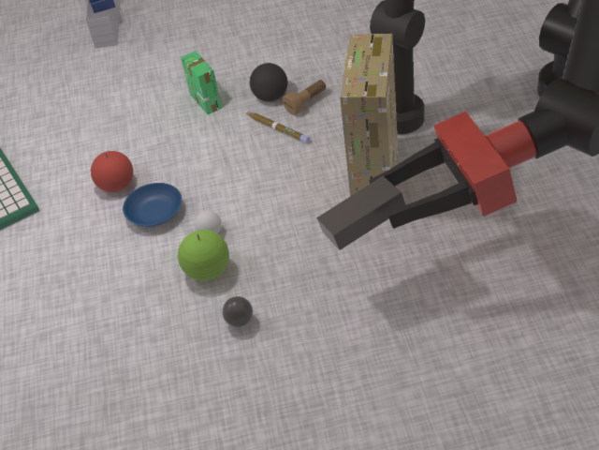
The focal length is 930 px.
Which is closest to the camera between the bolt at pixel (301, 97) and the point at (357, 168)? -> The point at (357, 168).
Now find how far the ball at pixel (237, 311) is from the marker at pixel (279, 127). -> About 0.41 m.
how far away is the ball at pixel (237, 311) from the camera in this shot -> About 1.27 m.
